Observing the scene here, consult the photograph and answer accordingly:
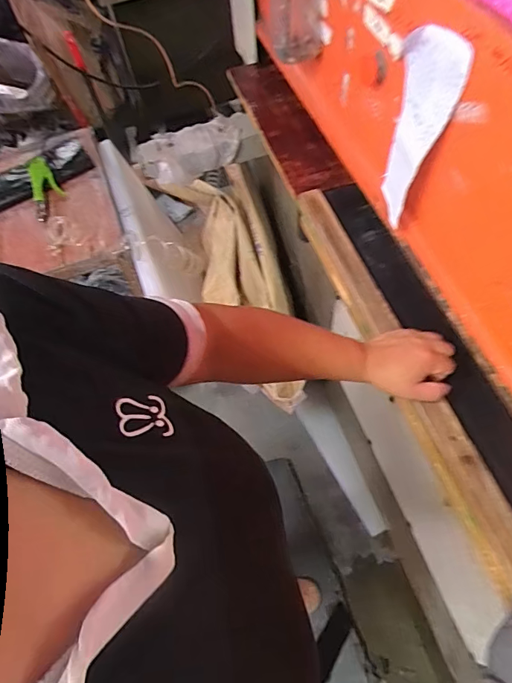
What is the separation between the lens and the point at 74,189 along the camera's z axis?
4.179 ft

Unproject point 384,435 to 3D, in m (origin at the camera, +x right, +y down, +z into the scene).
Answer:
(0.306, 0.224, 1.048)

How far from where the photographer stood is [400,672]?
1158mm

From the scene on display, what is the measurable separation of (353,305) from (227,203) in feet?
2.725

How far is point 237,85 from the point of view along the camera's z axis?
1047mm

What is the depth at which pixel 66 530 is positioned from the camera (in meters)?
0.217

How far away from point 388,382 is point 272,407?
3.370ft

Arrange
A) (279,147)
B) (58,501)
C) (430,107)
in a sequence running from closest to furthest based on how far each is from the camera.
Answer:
(58,501)
(430,107)
(279,147)

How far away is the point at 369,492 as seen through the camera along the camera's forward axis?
135.1cm

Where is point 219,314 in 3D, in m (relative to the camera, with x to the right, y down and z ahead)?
(-0.036, -0.027, 0.434)

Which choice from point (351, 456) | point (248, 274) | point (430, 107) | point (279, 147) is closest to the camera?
point (430, 107)

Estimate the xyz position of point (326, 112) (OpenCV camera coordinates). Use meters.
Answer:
(0.119, -0.386, 0.741)

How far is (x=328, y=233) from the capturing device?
68.2cm

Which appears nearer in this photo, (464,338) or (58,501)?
(58,501)

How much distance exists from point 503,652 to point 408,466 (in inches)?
25.27

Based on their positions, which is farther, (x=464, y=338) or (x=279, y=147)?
(x=279, y=147)

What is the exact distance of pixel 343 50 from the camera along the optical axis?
0.626m

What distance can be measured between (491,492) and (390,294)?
309 millimetres

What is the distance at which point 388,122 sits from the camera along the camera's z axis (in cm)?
58.2

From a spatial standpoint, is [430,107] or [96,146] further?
[96,146]

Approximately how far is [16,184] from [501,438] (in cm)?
134.6

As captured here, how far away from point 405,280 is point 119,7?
100.12 inches

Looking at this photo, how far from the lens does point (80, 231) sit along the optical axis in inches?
44.16
